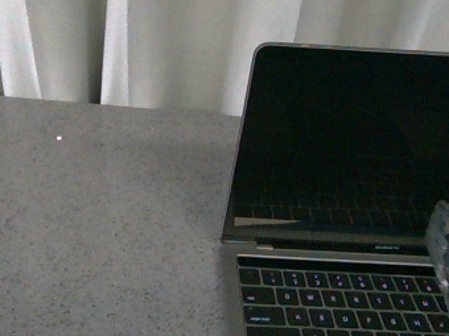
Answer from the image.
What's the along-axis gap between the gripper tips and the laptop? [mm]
193 mm.
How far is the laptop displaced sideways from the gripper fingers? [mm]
Right by 126 mm.
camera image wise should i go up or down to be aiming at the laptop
Down.
